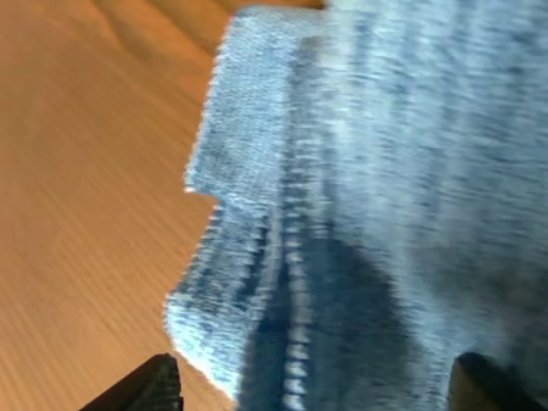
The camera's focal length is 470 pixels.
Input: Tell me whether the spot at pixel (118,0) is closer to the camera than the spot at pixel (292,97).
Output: No
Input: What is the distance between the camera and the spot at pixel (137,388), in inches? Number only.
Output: 3.1
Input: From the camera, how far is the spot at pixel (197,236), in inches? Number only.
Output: 6.3
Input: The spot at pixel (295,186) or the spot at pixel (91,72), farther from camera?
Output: spot at pixel (91,72)
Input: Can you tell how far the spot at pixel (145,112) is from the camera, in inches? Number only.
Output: 7.0
